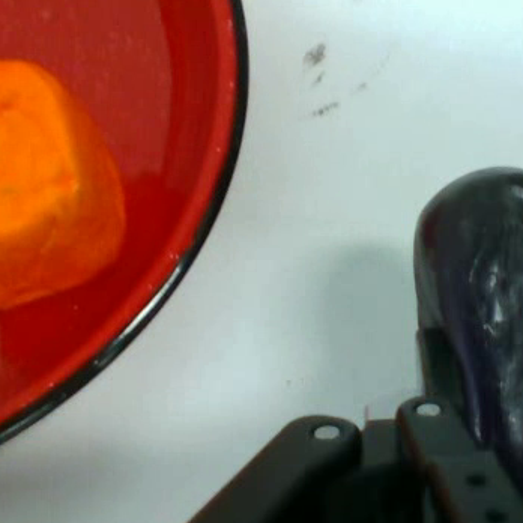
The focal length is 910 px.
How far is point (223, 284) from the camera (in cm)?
27.2
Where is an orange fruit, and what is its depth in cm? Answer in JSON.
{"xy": [0, 181], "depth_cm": 22.3}
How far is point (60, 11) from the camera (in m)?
0.29
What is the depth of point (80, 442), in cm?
25.3
